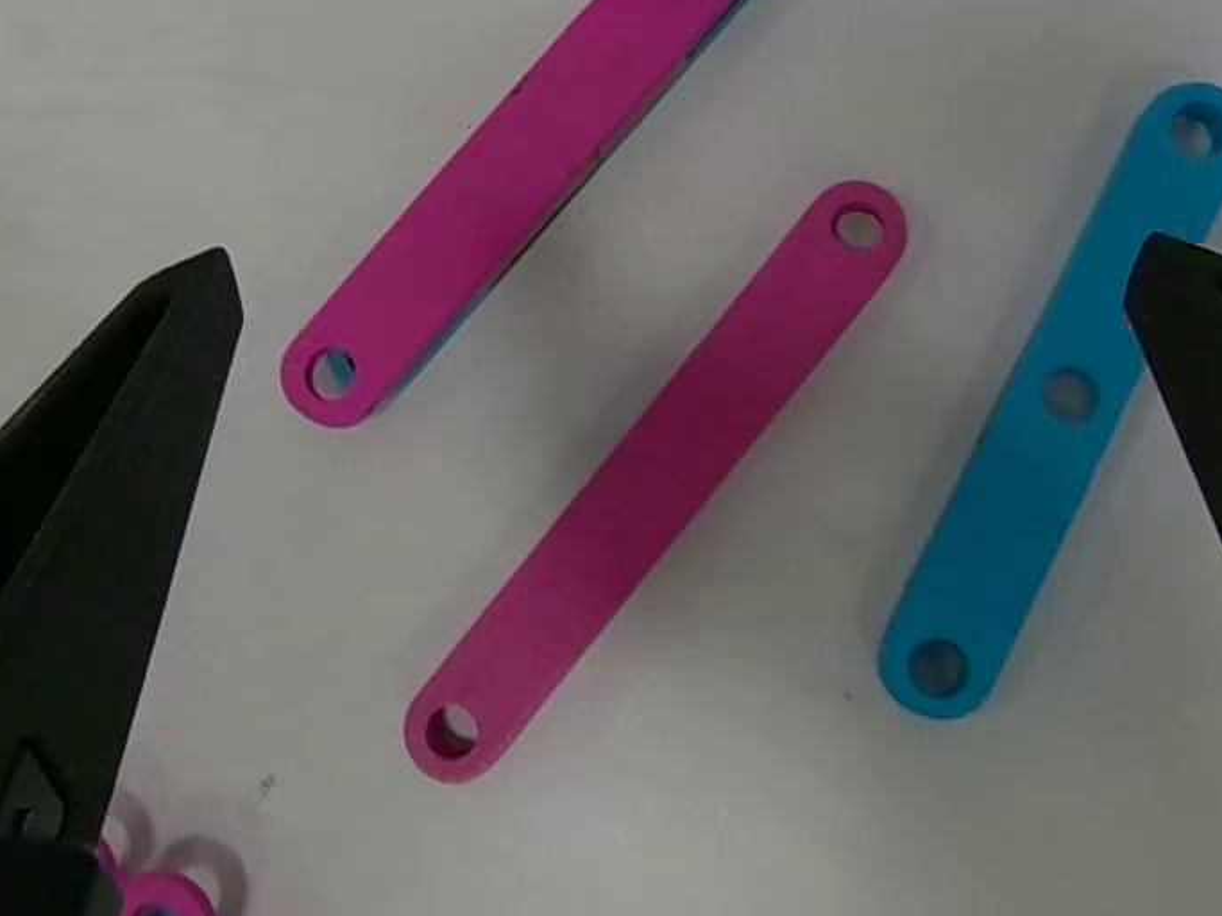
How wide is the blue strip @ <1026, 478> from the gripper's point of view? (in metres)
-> 0.019 m.
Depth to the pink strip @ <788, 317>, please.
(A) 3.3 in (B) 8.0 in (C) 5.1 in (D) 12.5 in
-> (B)
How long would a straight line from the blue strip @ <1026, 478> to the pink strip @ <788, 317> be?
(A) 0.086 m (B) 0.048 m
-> (B)
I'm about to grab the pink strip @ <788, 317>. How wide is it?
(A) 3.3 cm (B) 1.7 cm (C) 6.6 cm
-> (B)
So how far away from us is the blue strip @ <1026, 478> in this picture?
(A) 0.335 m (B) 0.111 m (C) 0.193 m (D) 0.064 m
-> (C)
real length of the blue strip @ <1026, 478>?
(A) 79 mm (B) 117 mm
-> (B)
